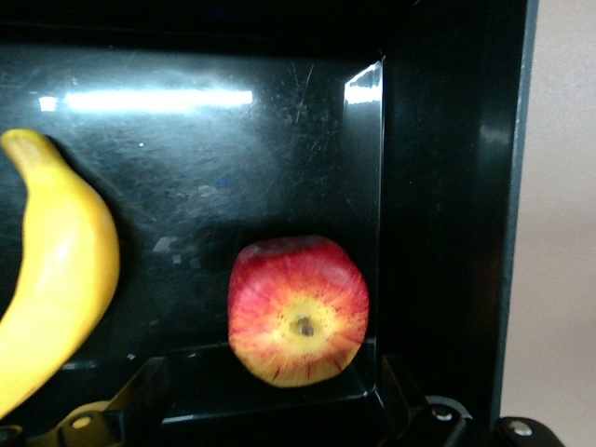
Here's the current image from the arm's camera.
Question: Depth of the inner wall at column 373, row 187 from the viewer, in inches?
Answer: 9 in.

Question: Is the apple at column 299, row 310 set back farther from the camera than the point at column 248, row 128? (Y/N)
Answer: N.

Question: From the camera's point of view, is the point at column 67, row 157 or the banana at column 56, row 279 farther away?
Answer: The point at column 67, row 157.

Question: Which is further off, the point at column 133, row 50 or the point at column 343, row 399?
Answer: The point at column 343, row 399.

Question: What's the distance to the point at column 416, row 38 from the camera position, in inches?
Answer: 7 in.

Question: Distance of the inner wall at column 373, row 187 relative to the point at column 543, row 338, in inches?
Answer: 7 in.

